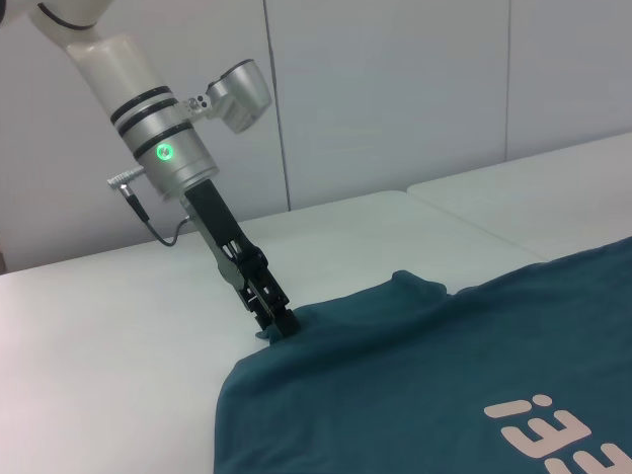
Q1. camera-to-pale wall at <398, 85> minus camera-to-point <215, 404>?
A1. 16.9 inches

Q2. Can you tell how far point <288, 18> is from the camera?
A2. 33.0 inches

Q3. Estimate the distance from the camera to point <337, 209>.
A3. 35.5 inches

Q4. From the camera, how far is point <544, 35>?
A4. 38.5 inches

Q5. Give an estimate of the distance between point <489, 173> and the pale wall at <398, 85>.
A5. 8.1 inches

